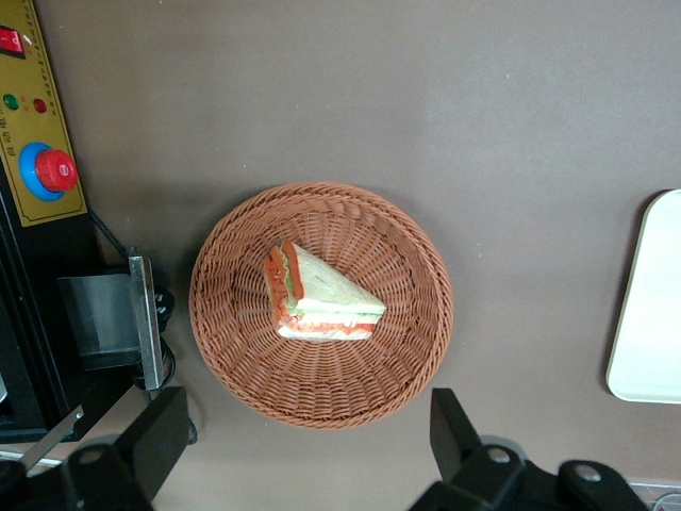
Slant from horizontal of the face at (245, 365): 58°
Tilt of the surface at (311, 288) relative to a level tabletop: 82°
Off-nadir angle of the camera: 15°
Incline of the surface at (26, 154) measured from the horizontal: 85°
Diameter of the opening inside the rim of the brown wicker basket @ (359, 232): 0.274 metres
